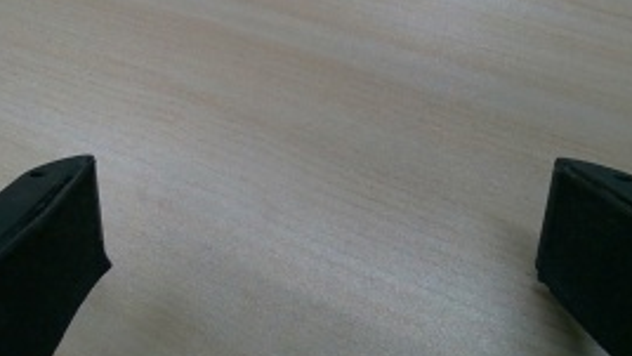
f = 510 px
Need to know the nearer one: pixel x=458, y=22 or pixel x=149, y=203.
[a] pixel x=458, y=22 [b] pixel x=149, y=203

b

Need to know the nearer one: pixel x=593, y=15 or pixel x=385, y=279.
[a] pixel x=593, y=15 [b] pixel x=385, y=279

b

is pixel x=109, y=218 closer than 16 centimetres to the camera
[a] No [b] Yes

b

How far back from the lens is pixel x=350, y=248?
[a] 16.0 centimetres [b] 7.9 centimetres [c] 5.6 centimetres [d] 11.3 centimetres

d

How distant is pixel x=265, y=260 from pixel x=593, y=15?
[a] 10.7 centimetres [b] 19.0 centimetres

a

